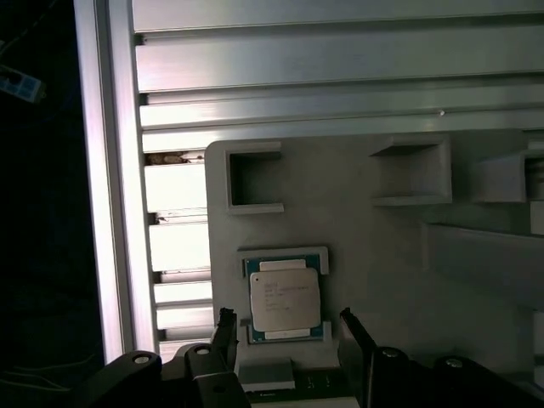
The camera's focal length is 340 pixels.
Please tell me the depth of point (207, 245) as seen from the camera. Roughly 226 mm.
How long would a straight line from the grey fixture plate seen at (374, 246) to the cpu seen at (285, 303) be? Roughly 70 mm.
what is distance of the grey fixture plate seen at (374, 246) to the camera Roughly 223 mm.
From the viewpoint of this shot, is the cpu seen at (285, 303) under 500 mm away? Yep.
What's the camera's distance to the ribbed aluminium table seen at (340, 69)? Roughly 225 mm.
